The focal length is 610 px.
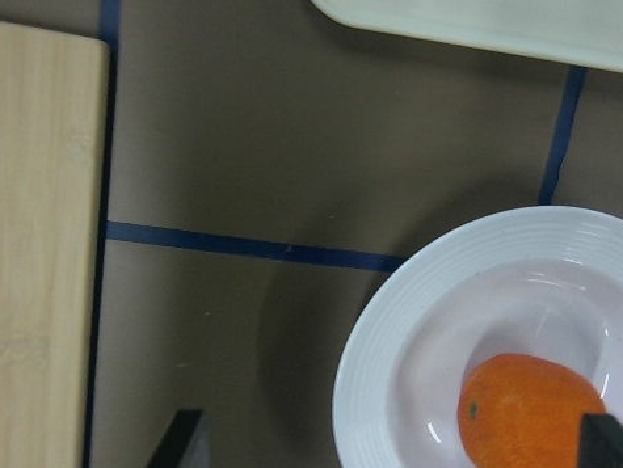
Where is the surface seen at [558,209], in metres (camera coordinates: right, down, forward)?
(0.148, -0.015, 0.360)

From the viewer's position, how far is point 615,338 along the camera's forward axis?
0.414 meters

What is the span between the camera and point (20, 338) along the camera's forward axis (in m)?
0.380

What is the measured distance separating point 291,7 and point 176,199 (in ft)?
0.432

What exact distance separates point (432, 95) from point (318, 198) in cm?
9.4

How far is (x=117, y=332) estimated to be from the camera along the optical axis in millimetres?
387

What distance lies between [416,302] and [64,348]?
0.722 feet

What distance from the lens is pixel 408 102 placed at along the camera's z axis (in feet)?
1.205

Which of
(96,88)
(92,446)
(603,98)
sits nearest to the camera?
(96,88)

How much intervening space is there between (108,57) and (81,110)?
0.034 meters

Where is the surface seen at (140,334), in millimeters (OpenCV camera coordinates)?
(-108, 64, 391)

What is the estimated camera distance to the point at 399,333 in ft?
1.227

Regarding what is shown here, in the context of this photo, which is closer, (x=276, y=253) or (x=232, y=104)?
(x=232, y=104)

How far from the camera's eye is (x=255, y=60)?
0.354m

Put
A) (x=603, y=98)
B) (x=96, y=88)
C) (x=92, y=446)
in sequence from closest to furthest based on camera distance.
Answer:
(x=96, y=88), (x=603, y=98), (x=92, y=446)

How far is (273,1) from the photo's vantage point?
34.6cm

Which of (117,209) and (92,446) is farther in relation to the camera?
(92,446)

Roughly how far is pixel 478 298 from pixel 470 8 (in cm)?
17.8

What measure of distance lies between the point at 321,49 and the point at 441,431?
259 mm

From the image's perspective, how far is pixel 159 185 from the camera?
1.204ft

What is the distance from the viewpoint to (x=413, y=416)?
0.396m

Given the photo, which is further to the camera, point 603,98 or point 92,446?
point 92,446

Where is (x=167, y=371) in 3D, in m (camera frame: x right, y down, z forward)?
(-0.094, 0.090, 0.400)
